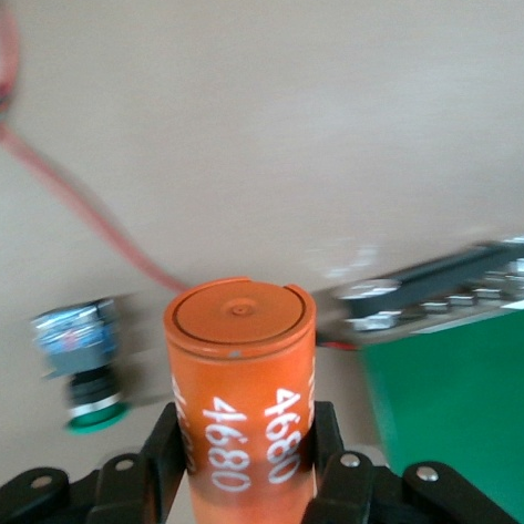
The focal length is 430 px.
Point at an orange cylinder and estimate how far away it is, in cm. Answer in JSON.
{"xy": [240, 335], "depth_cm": 11.2}
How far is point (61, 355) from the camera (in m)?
0.26
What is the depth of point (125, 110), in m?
0.27
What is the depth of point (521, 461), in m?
0.23
